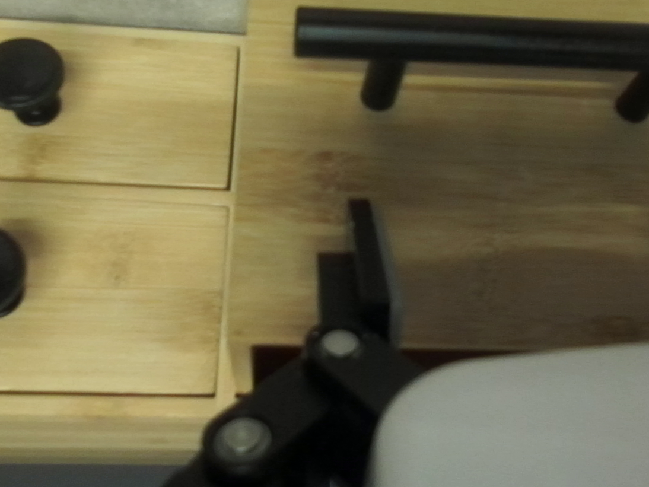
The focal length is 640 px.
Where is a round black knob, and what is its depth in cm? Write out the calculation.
Location: (19, 73)
Endpoints: (4, 109), (46, 42)
Apparent size = sqrt((46 - 4)^2 + (109 - 42)^2) = 79 px
True size: about 3.0 cm
Distance = focal length * true size / apparent size = 640 * 3.0 / 79 = 24.3 cm
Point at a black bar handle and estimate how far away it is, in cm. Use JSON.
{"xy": [530, 40], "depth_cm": 15.3}
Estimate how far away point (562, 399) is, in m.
0.077
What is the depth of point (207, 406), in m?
0.206
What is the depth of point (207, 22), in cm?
27.6
